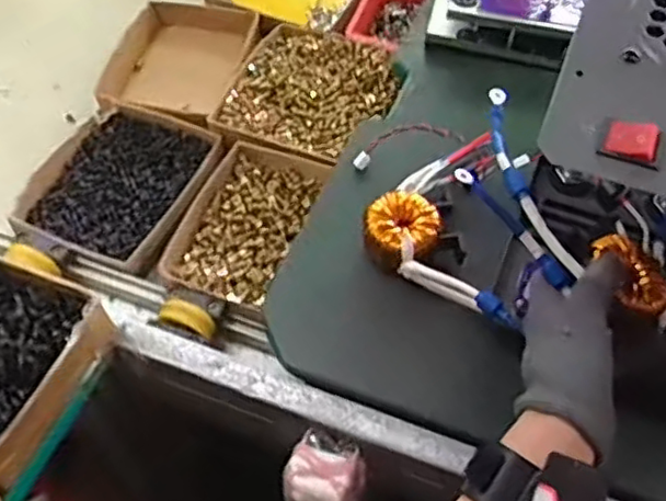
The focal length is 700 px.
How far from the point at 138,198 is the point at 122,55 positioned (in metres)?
0.21

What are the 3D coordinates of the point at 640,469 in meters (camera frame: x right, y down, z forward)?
(0.217, 0.154, 0.488)

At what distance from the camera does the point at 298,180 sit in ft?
2.23

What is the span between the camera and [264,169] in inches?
27.13

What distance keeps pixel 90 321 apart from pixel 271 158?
9.73 inches

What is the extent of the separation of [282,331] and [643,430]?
0.904ft

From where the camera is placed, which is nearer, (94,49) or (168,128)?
(168,128)

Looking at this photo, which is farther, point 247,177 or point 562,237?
point 247,177

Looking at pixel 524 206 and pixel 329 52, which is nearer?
pixel 524 206

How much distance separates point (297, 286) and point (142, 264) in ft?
0.50

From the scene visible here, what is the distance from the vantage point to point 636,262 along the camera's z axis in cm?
47.0

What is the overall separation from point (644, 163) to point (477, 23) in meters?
0.38

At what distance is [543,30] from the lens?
635 millimetres

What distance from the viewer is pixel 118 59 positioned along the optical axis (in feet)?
2.67

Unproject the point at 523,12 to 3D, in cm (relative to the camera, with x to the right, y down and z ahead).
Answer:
(18.0, -22.5, 64.2)

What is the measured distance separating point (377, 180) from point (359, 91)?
161 mm

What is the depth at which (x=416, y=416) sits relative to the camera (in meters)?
0.51

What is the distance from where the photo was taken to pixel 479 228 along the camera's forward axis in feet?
1.87

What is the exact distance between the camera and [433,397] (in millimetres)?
515

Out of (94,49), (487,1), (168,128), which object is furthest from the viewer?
(94,49)

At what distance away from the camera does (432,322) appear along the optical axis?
0.54m

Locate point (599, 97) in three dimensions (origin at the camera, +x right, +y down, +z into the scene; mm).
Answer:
(138, -79, 349)

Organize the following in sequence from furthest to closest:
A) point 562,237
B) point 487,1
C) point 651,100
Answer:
point 487,1 > point 562,237 > point 651,100
